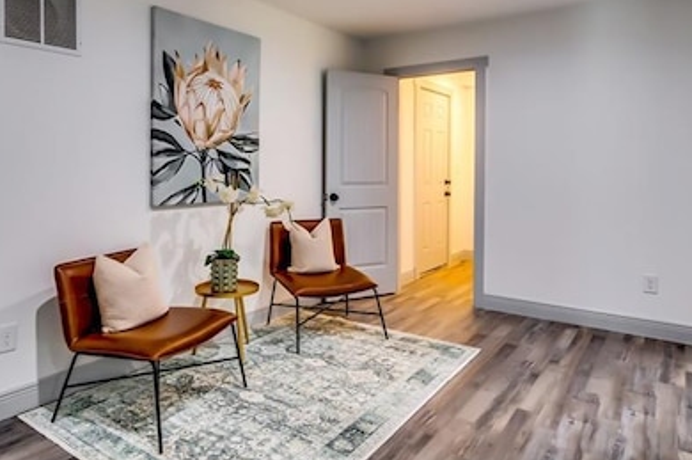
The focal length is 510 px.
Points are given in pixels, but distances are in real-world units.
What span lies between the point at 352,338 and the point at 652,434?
5.67 feet

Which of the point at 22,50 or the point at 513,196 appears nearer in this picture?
the point at 22,50

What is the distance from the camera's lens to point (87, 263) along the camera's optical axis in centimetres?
243

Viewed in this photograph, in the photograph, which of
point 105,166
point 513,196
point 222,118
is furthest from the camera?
point 513,196

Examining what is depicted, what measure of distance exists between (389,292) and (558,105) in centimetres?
212

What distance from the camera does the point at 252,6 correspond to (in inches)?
137

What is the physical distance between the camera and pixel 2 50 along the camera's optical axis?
2.18m

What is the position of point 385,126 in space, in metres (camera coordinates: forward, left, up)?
(4.58, -0.36, 0.96)

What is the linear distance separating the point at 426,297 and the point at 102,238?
2.89 m

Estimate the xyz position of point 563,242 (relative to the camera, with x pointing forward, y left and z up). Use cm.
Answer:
(396, -164, -7)

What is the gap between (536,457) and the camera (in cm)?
221

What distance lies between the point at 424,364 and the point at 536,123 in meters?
2.09

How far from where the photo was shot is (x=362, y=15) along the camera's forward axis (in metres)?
3.91

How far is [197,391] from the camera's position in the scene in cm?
268

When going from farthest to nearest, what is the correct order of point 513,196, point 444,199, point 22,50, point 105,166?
1. point 444,199
2. point 513,196
3. point 105,166
4. point 22,50

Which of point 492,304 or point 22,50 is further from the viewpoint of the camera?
point 492,304

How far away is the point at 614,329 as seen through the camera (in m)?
3.81

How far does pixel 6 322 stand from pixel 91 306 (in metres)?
0.37

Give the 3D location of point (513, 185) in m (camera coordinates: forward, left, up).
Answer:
(4.11, -1.33, 0.37)

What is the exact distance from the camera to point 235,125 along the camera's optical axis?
3354 millimetres

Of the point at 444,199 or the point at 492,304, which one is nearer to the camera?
the point at 492,304

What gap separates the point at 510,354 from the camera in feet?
11.0

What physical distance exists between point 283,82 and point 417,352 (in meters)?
2.18
